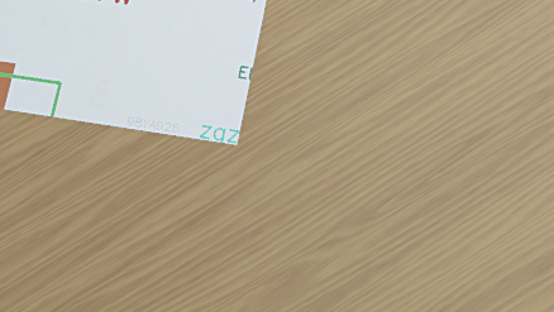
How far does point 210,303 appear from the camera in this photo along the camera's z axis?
437 mm

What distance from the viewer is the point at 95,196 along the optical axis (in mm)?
458

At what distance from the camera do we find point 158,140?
1.506 ft

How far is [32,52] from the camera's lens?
480mm

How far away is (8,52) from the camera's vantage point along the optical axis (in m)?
0.483

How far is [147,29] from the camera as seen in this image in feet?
1.551
